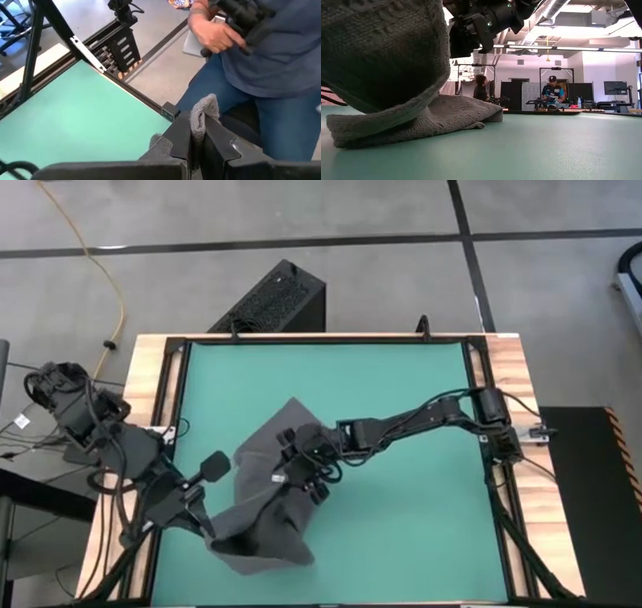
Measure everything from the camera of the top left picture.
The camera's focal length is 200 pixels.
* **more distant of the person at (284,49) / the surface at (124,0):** the surface at (124,0)
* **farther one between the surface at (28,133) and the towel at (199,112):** the surface at (28,133)
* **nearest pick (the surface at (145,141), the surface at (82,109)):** the surface at (145,141)
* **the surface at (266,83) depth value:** 0.636m
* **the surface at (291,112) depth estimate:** 0.630m
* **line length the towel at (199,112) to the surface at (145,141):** 0.481m
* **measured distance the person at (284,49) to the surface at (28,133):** 0.793m
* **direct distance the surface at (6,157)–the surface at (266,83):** 0.821m
